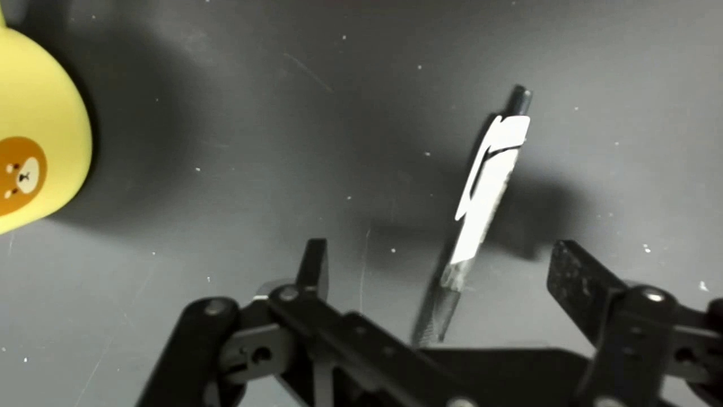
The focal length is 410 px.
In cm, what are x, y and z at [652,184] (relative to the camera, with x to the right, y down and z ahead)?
(11.6, -0.9, 16.7)

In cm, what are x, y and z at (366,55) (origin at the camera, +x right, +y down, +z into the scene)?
(0.1, -6.0, 16.6)

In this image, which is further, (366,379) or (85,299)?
(85,299)

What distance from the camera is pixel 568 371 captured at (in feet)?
0.292

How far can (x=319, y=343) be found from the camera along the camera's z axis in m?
0.093

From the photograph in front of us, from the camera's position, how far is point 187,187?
0.190m

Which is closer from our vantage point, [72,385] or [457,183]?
[457,183]

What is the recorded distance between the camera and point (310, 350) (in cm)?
9.7

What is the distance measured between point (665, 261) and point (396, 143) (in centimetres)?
12.3

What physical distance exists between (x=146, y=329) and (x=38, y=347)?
0.067 meters

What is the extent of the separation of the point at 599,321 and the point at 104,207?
0.693 ft

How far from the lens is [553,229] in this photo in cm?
17.6

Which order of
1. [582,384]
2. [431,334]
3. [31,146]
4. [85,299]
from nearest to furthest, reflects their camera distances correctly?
[582,384]
[31,146]
[431,334]
[85,299]

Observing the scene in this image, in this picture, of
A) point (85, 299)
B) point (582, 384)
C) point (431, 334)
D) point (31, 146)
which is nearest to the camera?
point (582, 384)

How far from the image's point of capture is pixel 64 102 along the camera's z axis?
0.168 meters

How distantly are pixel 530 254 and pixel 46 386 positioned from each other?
26.9cm

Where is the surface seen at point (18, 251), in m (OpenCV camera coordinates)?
(-0.175, 0.023, 0.211)

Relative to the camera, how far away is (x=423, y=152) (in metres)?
0.173

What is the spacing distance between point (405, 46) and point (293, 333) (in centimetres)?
11.7

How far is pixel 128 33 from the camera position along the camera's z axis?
0.174 m

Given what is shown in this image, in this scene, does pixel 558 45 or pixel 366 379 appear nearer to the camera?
pixel 366 379

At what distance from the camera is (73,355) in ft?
0.738

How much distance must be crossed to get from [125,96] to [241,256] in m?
0.087
